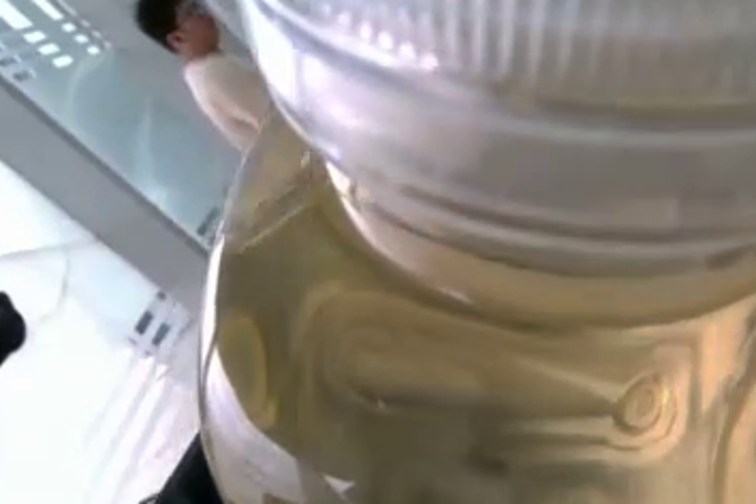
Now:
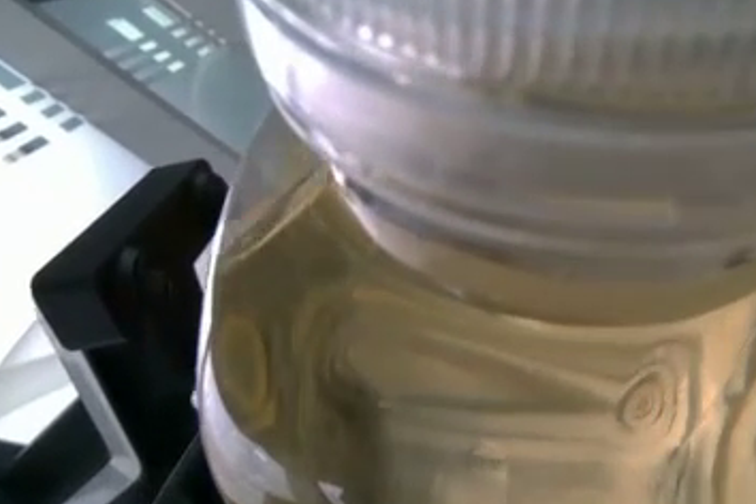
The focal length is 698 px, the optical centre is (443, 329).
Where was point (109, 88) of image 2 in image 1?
out of view
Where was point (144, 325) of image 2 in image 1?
out of view
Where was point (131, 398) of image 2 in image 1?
out of view
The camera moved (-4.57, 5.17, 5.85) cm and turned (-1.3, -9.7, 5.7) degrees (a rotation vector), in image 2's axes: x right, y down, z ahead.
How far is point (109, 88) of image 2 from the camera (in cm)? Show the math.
Same point in image 1: out of view, so can't triangulate
Depth ≈ 128.4 cm
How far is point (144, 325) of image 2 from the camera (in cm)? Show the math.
Same point in image 1: out of view, so can't triangulate
Depth ≈ 18.8 cm
